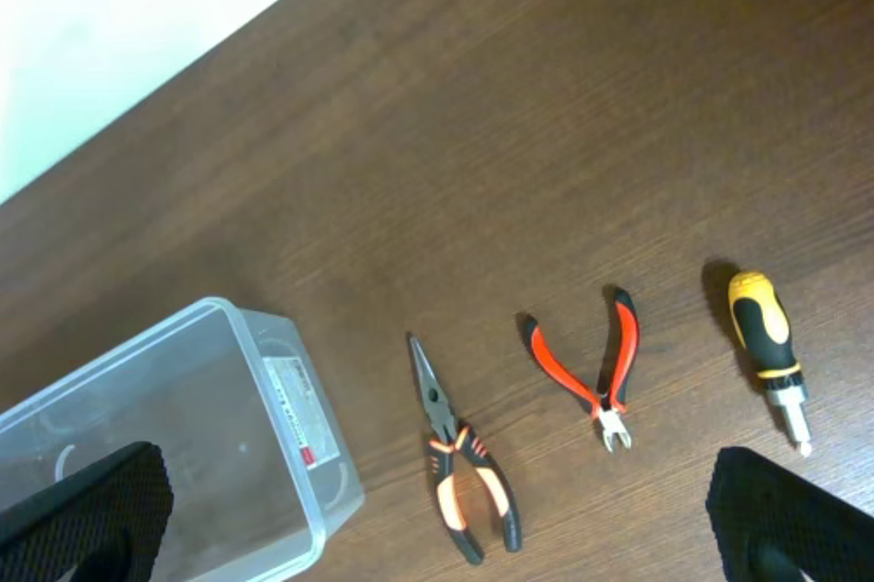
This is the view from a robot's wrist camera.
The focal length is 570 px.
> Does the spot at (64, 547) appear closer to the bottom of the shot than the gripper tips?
yes
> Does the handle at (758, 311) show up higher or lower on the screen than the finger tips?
higher
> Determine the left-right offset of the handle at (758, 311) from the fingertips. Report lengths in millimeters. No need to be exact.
right 199 mm
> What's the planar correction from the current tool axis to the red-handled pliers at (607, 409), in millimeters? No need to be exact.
right 115 mm, down 179 mm
